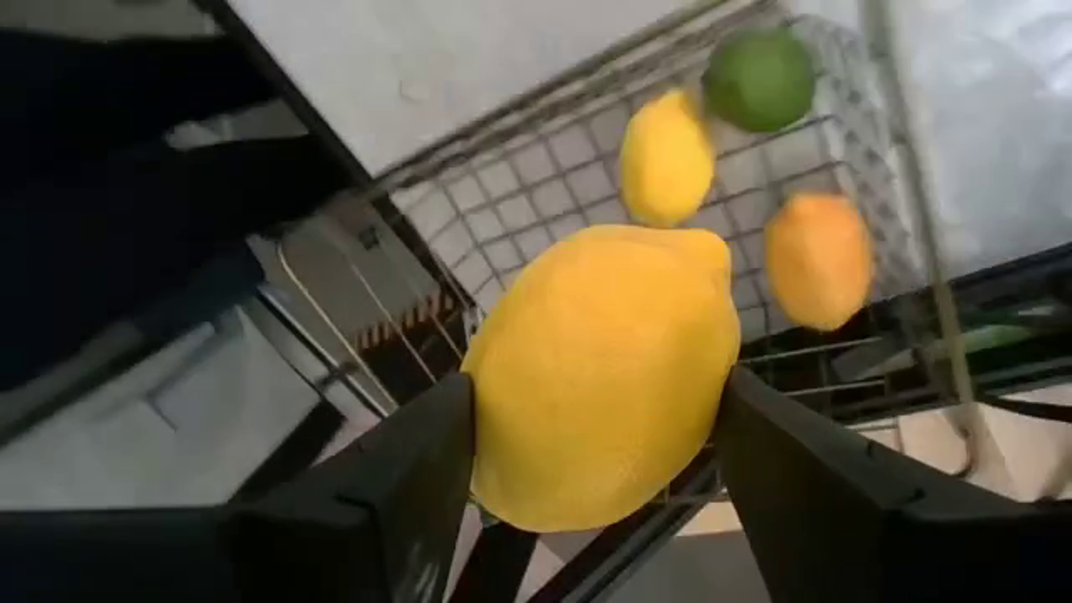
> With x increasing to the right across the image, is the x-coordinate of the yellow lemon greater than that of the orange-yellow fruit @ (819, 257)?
No
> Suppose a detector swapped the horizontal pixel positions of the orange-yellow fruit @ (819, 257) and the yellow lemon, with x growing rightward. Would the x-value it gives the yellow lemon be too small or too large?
Too large
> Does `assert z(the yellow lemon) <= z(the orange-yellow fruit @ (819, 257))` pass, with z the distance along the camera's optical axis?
Yes
